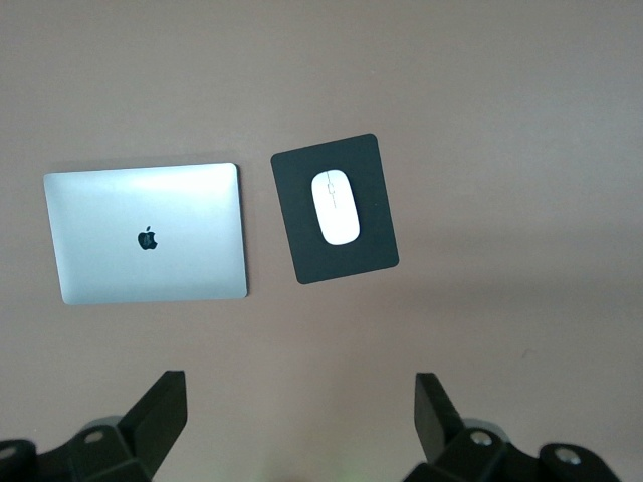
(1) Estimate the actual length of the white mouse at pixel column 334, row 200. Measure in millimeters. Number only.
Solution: 114
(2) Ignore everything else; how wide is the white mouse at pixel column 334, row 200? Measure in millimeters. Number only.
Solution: 57
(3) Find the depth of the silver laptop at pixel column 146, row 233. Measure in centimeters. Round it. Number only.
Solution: 61
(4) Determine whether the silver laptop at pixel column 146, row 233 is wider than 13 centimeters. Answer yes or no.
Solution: yes
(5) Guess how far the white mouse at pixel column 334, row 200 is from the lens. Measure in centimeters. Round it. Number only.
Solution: 58
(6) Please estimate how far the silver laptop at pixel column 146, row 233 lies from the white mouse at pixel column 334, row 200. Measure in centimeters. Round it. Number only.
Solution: 30
